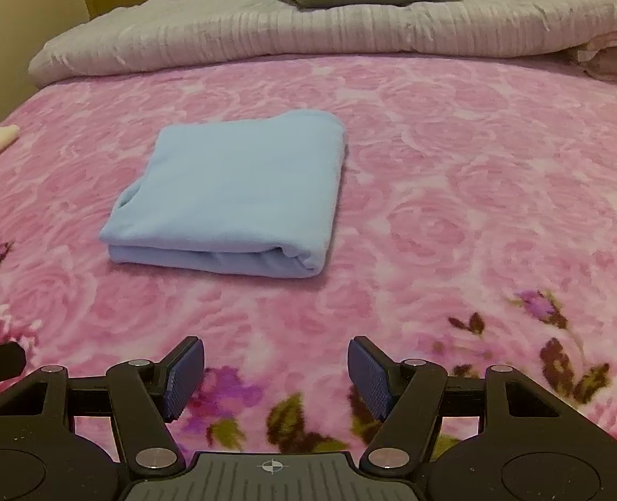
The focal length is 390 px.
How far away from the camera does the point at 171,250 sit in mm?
367

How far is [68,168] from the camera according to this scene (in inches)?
22.83

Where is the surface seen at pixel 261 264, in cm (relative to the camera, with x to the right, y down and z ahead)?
(-4.2, 1.2, 34.9)

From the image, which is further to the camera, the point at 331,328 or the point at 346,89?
the point at 346,89

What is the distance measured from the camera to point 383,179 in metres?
0.457

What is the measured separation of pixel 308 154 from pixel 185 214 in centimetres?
16.6

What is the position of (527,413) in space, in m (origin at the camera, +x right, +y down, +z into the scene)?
(0.053, 0.038, 0.077)

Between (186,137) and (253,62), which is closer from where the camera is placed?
(186,137)

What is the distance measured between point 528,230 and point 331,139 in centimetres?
26.5

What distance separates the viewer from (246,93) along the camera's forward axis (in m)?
0.695

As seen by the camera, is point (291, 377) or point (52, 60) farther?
point (52, 60)

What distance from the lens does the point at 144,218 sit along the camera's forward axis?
15.36 inches

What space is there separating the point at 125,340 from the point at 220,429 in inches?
4.96

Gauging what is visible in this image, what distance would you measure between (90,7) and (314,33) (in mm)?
2033

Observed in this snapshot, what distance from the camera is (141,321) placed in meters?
0.326

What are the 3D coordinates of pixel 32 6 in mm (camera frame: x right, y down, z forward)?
(-1494, -1386, 1464)

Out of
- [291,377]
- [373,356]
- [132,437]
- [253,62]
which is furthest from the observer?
[253,62]

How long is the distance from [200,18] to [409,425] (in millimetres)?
1021

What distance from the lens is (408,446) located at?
6.5 centimetres

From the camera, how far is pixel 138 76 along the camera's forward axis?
2.935 feet

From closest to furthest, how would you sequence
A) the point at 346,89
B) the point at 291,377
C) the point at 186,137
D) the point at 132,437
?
the point at 132,437 < the point at 291,377 < the point at 186,137 < the point at 346,89

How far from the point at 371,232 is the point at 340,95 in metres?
0.355

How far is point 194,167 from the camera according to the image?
448 millimetres
